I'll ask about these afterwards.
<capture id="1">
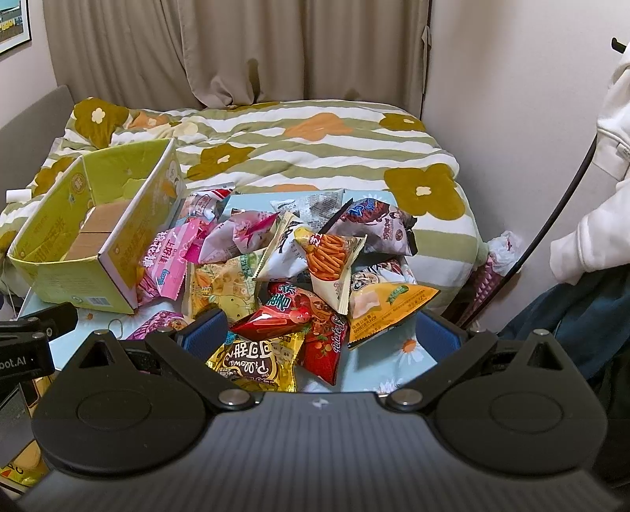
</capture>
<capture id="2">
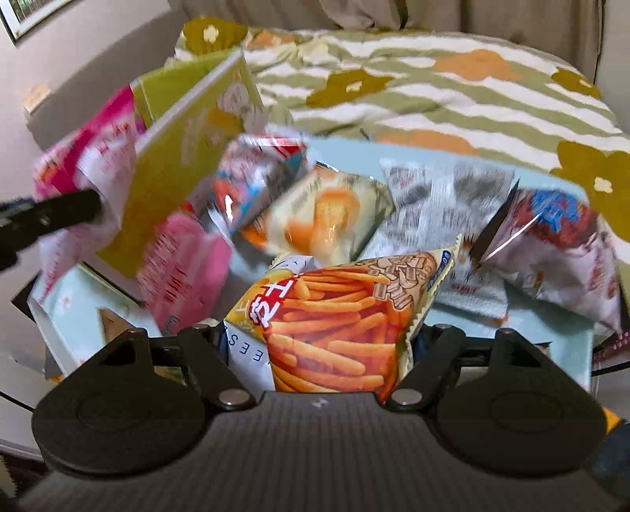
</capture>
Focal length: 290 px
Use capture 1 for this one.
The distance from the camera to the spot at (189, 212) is 16.4 inches.
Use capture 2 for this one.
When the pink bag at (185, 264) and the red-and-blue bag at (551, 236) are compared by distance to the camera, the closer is the red-and-blue bag.
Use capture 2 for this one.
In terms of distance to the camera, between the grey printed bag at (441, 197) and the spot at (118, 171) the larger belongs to the grey printed bag at (441, 197).
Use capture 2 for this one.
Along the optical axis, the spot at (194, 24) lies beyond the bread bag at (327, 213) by 28.5 inches.
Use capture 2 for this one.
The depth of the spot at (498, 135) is 20.5 inches.
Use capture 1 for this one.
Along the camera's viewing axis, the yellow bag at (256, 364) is 10.0 inches out.
